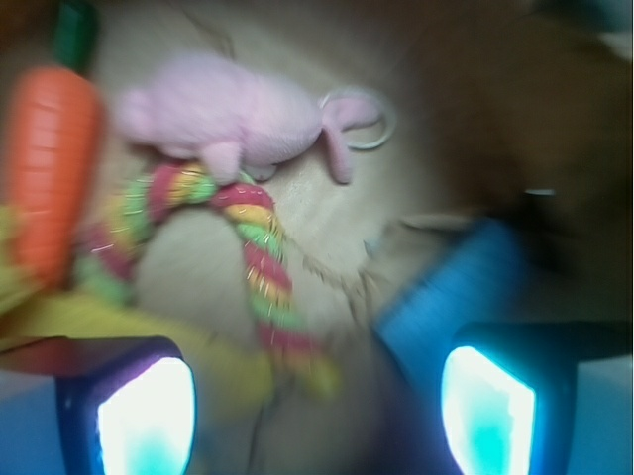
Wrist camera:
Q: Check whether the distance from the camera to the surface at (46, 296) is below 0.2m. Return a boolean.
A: True
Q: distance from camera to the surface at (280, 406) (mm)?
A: 134
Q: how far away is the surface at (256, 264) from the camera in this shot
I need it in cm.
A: 13.1
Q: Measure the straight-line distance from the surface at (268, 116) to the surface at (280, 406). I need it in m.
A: 0.114
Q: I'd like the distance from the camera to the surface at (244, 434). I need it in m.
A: 0.130
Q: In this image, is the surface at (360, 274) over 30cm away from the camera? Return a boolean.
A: False
